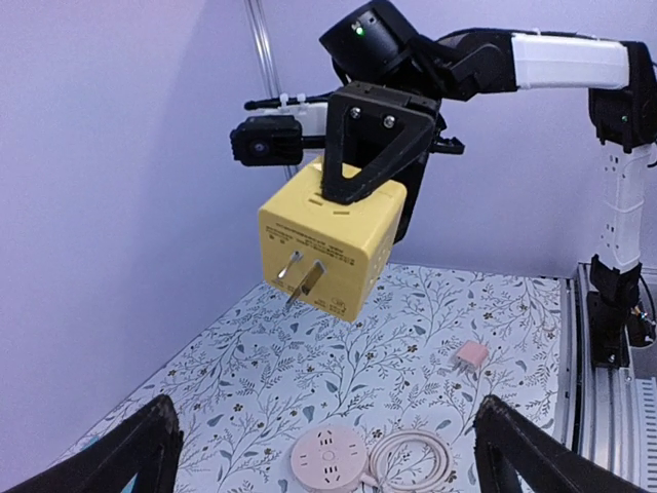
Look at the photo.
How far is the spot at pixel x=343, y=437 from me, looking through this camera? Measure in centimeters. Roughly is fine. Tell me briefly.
42 cm from the camera.
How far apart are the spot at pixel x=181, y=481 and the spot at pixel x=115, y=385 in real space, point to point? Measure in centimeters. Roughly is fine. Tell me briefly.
Straight line: 26 cm.
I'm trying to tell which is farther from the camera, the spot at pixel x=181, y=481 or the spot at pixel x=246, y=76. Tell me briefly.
I think the spot at pixel x=246, y=76.
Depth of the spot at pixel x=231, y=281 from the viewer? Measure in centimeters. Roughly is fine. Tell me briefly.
Estimated at 81 cm.
